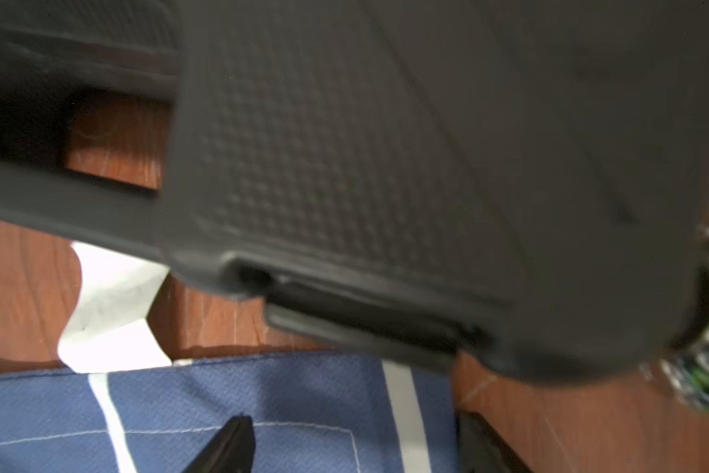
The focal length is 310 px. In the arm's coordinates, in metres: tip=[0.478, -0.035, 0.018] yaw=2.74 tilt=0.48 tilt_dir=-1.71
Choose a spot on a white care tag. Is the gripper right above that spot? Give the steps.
White care tag: pixel (107, 341)
Spot straight below the gripper: (365, 418)
Error right in the picture ≈ -0.095 m
Error up in the picture ≈ 0.022 m
Picture right, in the arm's axes = (cos(yaw), sin(yaw)) = (cos(2.74), sin(2.74)) = (-0.920, 0.391)
Picture up, in the arm's axes = (-sin(yaw), cos(yaw)) = (-0.391, -0.920)
Move = error right × picture right + error up × picture up = -0.095 × (-0.920, 0.391) + 0.022 × (-0.391, -0.920) = (0.079, -0.057) m
Target = tip + move = (0.478, -0.035) + (0.079, -0.057) = (0.557, -0.092) m
Distance to move = √(0.079² + (-0.057)²) = 0.097 m
Lined up (within 0.02 m)? 0.097 ≥ 0.02, so no
